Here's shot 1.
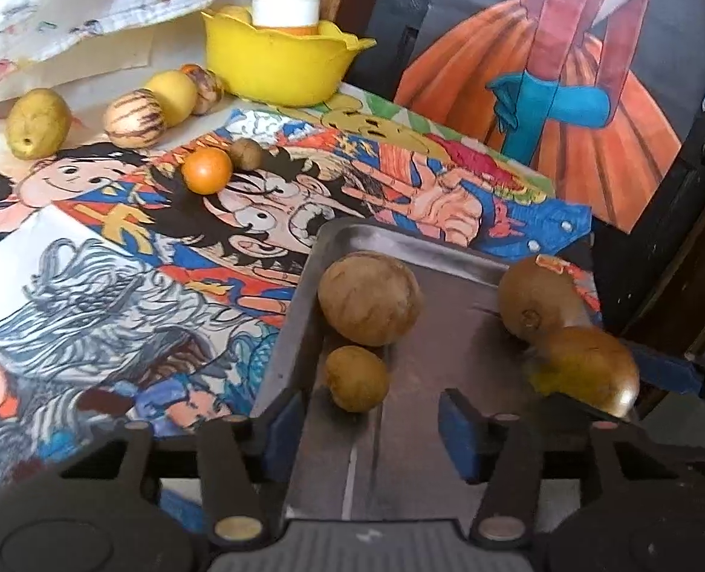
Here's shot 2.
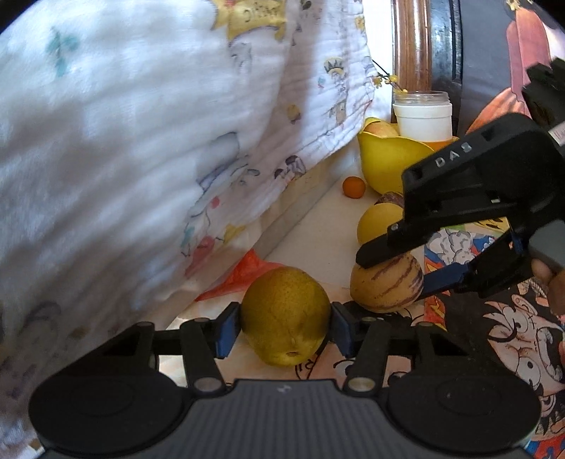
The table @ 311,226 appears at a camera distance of two hundred ninety-one millimetres.
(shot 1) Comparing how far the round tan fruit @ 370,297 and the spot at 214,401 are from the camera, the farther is the round tan fruit @ 370,297.
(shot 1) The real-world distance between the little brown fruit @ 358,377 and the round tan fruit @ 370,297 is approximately forty-three millimetres.
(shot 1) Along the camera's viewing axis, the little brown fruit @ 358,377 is one hundred eighty-six millimetres out.
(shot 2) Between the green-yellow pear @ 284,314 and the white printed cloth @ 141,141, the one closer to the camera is the white printed cloth.
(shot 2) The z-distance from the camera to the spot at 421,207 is one hundred nineteen millimetres.
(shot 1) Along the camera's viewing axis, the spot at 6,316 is one hundred sixty-five millimetres out.
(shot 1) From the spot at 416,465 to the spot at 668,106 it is nine hundred thirty millimetres.
